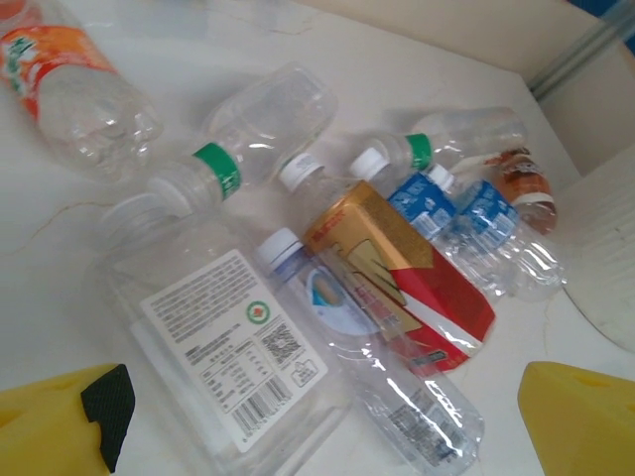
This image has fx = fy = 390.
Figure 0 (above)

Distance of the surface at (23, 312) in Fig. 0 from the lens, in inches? Roughly 7.9 inches.
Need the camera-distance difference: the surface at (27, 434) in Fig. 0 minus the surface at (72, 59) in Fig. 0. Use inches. Close to -6.3 inches.
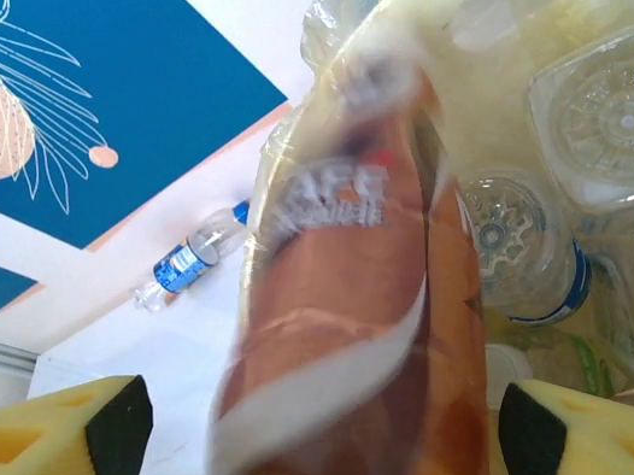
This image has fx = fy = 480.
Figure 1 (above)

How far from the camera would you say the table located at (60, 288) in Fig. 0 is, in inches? 8.4 inches, roughly.
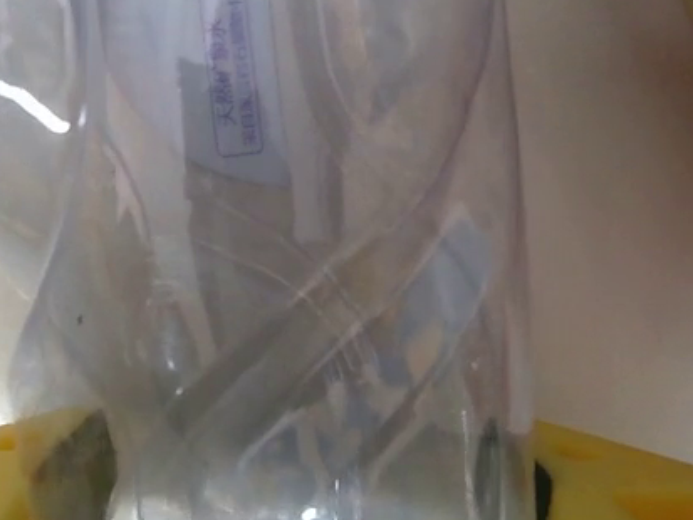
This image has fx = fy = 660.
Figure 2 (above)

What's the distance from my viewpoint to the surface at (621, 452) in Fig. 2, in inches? It's about 3.2 inches away.
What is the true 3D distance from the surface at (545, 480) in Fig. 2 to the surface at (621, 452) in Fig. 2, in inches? ~0.5 inches
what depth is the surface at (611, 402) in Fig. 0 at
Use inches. 2.7 inches, roughly.
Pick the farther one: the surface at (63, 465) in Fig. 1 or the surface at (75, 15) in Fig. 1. That would be the surface at (75, 15) in Fig. 1.
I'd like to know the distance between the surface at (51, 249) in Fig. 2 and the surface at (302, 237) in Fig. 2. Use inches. It's about 1.5 inches.
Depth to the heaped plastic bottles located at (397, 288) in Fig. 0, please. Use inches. Roughly 10.0 inches.
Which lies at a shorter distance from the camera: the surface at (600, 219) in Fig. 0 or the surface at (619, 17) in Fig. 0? The closer one is the surface at (600, 219) in Fig. 0.
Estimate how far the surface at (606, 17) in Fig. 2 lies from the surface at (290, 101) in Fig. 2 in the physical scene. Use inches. About 1.9 inches, straight-line.
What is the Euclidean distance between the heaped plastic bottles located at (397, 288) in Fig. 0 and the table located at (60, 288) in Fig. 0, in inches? Straight line: 7.8 inches.
